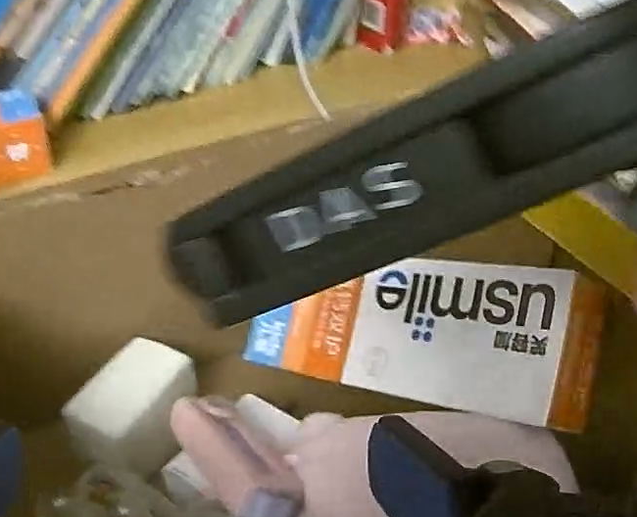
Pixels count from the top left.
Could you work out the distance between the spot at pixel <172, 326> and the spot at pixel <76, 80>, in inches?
~8.3 in
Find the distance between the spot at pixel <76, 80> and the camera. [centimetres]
~44.9 cm
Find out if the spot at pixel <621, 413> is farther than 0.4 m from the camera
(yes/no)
No
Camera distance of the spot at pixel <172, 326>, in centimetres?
~32.7 cm
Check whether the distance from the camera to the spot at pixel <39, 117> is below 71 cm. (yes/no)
Yes
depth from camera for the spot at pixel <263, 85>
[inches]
~20.9 in
